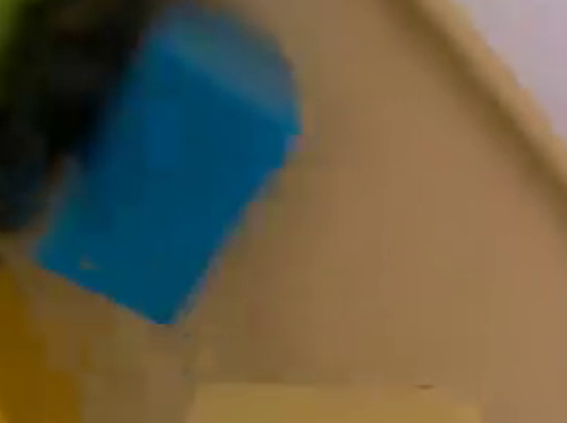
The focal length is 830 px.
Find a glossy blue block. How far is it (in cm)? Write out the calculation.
Location: (201, 125)
Edges: (103, 122), (247, 202)
Size in the image = √((247 − 103)² + (202 − 122)²) = 165 px
Physical size ≈ 1.9 cm
Distance = focal length × physical size / size in the image = 830 × 1.9 / 165 = 9.6 cm
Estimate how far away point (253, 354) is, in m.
0.142
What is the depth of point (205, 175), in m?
0.097
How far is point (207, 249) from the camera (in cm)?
10.1
